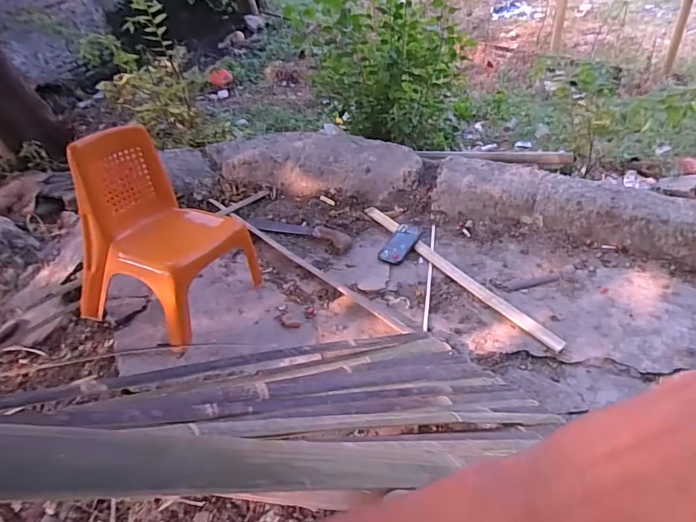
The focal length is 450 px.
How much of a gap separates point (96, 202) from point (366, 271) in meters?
0.700

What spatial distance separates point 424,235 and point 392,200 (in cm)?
20.8

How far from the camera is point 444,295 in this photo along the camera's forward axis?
4.076 ft

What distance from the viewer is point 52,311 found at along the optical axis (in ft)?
4.180

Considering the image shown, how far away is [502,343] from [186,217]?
0.950 m

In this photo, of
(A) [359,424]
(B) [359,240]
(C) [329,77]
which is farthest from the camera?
(C) [329,77]

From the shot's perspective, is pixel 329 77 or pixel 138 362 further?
pixel 329 77

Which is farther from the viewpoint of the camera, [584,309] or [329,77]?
[329,77]

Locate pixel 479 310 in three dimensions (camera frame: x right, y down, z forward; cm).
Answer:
(35.5, 13.4, 118.5)

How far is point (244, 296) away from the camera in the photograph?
1293mm

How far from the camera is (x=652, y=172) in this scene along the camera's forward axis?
2.237 meters

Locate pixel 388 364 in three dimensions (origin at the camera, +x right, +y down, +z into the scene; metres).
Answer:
(0.085, 0.213, 0.920)

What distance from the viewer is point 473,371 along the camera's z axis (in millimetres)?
969

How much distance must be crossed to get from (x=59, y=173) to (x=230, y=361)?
1.252m

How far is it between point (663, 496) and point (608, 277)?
49.48 inches

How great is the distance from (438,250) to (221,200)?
33.11 inches

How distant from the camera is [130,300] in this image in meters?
1.343

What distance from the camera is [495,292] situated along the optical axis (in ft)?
4.007

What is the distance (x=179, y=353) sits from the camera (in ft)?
3.683

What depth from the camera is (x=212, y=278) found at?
4.460 ft

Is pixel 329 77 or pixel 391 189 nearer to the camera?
pixel 391 189

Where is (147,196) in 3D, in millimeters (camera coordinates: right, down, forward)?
(-523, -171, 1233)

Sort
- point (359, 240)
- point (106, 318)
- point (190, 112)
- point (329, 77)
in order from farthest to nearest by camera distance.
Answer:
point (190, 112)
point (329, 77)
point (359, 240)
point (106, 318)
